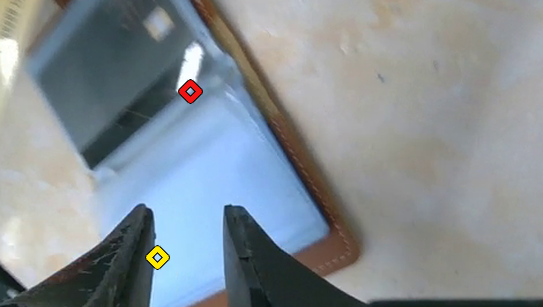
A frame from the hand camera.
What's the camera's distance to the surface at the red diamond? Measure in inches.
Estimated at 7.5 inches.
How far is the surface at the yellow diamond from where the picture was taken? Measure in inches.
8.3 inches or so.
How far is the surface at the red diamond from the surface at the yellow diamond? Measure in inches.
They're about 2.9 inches apart.
